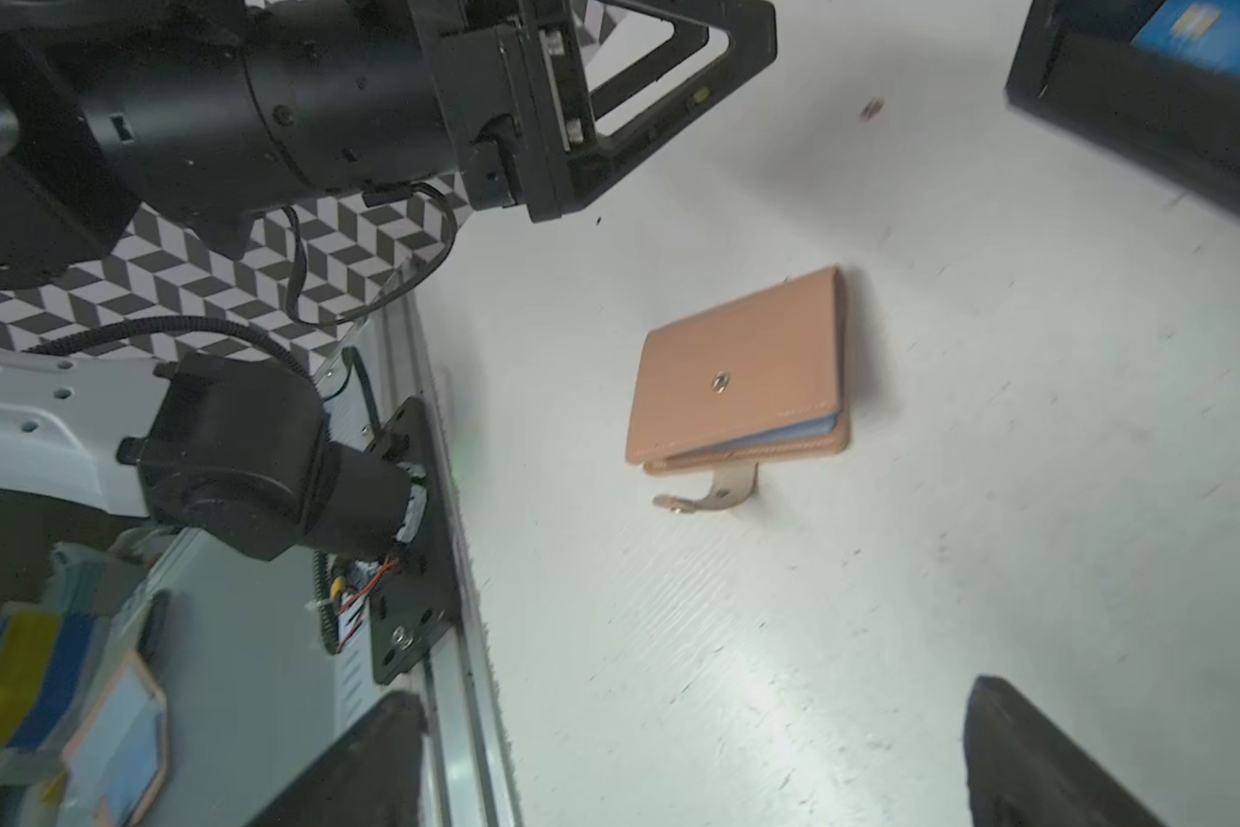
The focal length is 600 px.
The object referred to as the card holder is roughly 10 cm long.
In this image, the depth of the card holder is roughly 25 cm.
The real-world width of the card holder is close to 7 cm.
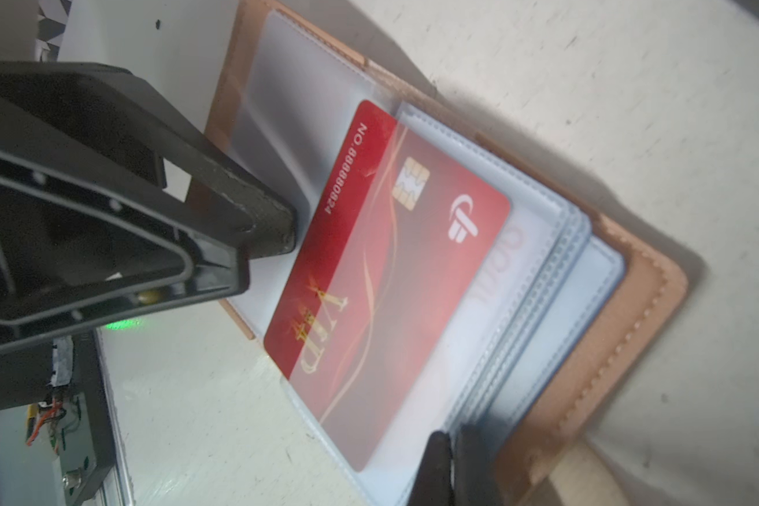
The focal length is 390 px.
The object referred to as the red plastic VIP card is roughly 9 cm long.
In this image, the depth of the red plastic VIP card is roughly 10 cm.
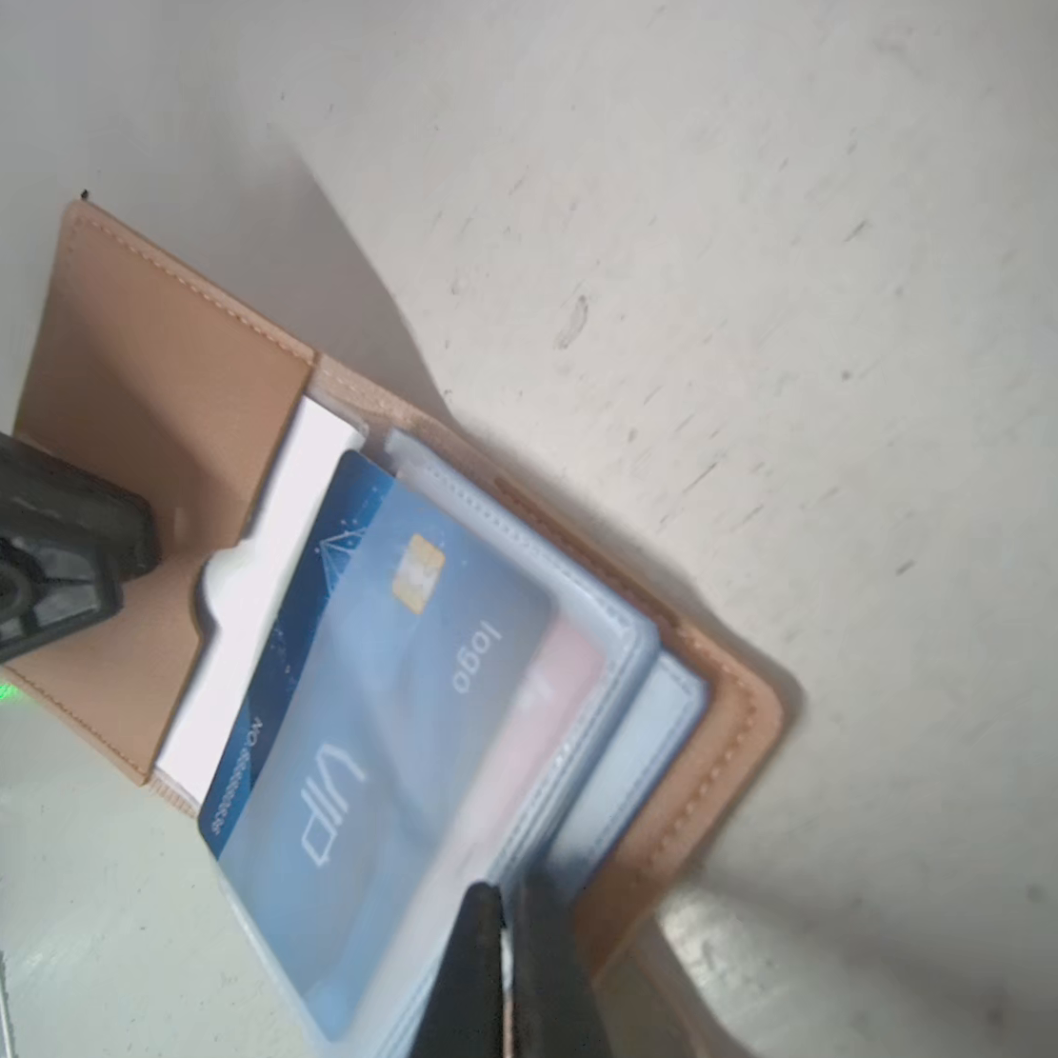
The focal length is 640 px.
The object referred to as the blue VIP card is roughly 8 cm long.
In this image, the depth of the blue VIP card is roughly 11 cm.
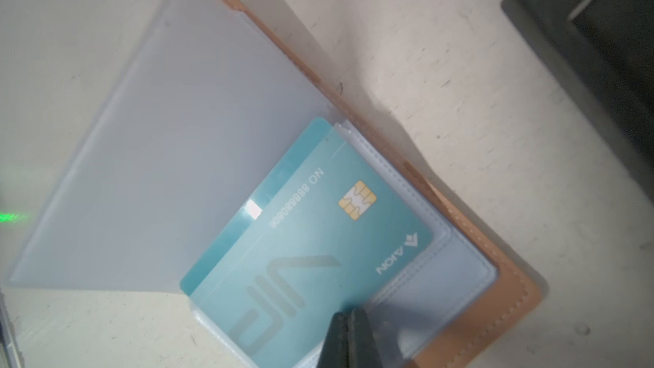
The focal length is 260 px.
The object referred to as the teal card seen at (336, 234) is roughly 9 cm long.
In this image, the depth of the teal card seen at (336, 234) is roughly 9 cm.
